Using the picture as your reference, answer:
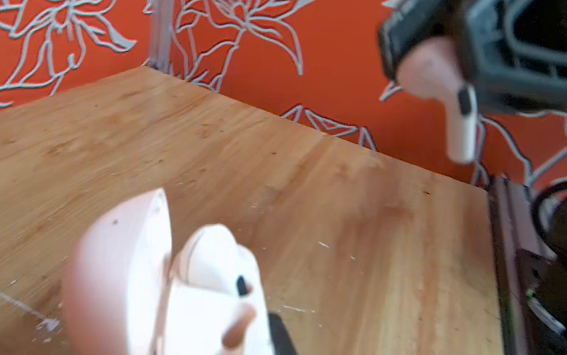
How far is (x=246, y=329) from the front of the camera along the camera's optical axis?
79 mm

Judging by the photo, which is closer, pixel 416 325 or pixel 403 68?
pixel 403 68

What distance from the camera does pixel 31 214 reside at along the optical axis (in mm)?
403

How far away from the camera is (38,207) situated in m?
0.414

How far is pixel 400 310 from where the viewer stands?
1.449ft

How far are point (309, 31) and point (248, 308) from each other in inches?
30.11

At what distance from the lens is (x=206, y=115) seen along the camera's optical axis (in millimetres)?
709

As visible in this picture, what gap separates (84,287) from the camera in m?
0.073

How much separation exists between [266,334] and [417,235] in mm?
509

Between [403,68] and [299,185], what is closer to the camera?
[403,68]

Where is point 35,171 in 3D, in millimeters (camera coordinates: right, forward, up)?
(-321, 460, 5)

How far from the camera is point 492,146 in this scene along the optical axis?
0.759 m

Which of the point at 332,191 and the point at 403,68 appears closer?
the point at 403,68

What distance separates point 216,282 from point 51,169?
0.485 meters

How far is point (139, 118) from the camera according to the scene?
0.639 m

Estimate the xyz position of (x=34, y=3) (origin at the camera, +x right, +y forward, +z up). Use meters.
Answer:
(-0.415, 0.558, 0.269)

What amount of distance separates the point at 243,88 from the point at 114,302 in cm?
84.7
